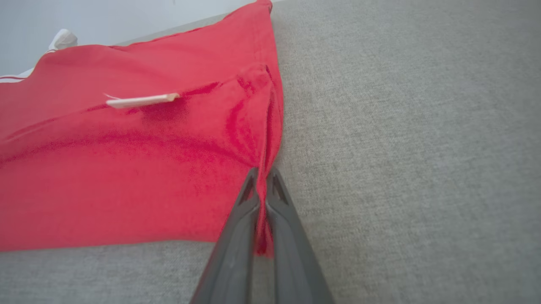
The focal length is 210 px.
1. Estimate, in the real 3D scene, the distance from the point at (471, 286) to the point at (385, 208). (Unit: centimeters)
4.0 cm.
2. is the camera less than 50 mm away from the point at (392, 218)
No.
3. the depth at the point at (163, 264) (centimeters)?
9.4 cm.
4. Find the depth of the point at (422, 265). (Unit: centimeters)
7.9 cm.
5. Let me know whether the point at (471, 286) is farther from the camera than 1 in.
Yes.
